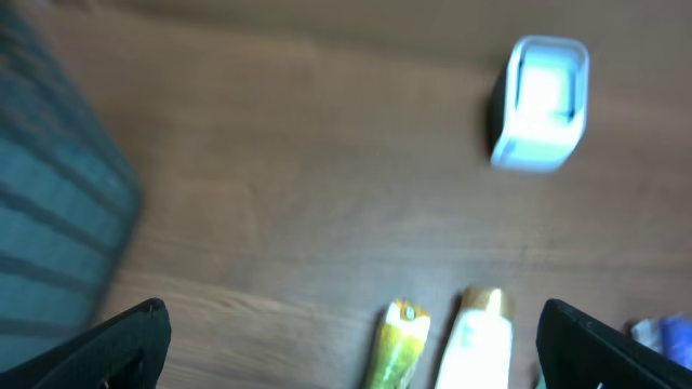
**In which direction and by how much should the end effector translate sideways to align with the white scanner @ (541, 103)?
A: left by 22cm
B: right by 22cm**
B

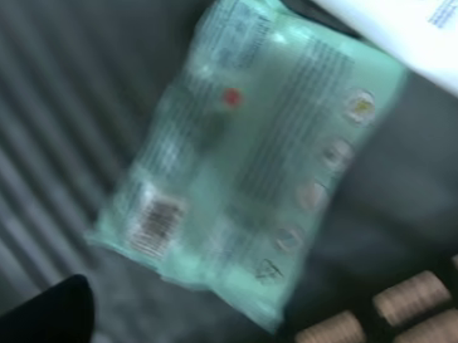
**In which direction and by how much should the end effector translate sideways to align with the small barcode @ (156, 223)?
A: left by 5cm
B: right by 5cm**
A

